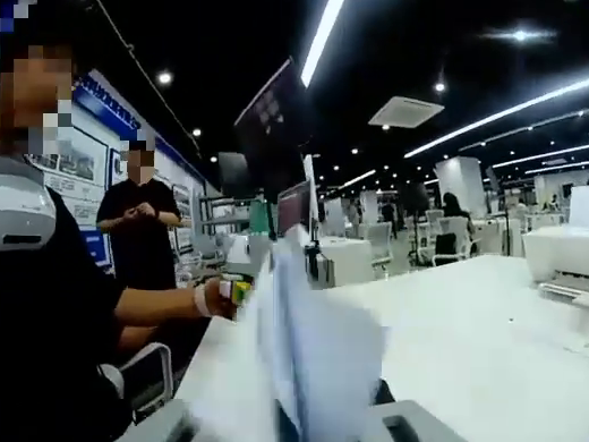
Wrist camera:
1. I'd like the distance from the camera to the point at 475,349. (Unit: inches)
10 in
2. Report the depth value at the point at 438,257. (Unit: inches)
69 in
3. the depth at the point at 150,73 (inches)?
80 in
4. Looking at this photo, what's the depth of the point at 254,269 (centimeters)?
35 cm
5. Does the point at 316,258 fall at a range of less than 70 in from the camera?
yes
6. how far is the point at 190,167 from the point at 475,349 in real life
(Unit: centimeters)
513 cm
